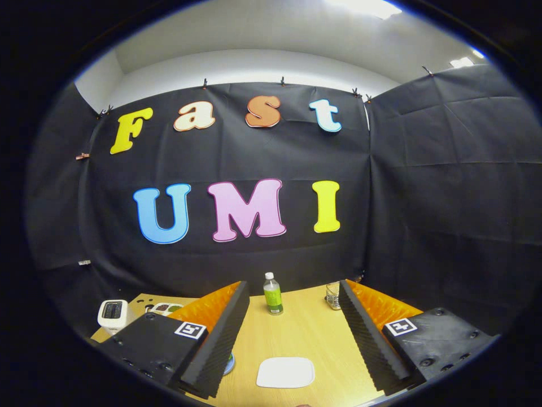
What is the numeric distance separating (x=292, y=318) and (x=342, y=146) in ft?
3.749

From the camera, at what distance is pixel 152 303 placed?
2.205 feet

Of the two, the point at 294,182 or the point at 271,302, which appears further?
the point at 294,182

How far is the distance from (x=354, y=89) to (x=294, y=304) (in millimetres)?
1890

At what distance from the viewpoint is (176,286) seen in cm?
82.0

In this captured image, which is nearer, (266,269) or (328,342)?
(328,342)

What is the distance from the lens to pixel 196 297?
0.825 m

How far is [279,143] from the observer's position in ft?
3.322

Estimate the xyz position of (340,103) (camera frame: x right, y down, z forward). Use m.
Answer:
(0.492, -0.886, 1.143)

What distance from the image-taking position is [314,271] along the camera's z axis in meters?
0.959

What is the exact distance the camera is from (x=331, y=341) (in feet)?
1.309

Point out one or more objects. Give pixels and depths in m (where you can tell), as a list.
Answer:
- white toaster (113, 315)
- tray (165, 308): 0.627 m
- white wall (245, 65)
- clear glass (332, 294)
- flat white plate (285, 372)
- small bottle (272, 293): 0.614 m

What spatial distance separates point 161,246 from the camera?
2.730 feet

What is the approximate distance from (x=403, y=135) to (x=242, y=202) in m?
1.060

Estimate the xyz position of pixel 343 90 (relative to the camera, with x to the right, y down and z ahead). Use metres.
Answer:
(0.561, -1.098, 1.190)

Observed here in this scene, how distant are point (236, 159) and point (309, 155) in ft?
1.366

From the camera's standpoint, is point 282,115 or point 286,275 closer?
point 286,275

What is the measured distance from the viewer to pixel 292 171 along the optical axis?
1.005 metres
